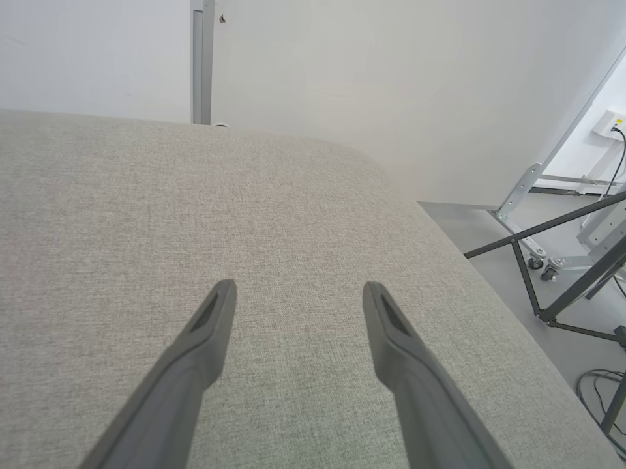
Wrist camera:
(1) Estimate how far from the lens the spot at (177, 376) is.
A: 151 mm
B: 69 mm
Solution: B
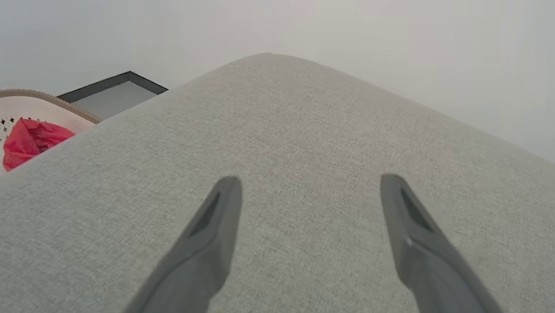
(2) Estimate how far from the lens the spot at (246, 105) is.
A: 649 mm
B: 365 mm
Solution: B
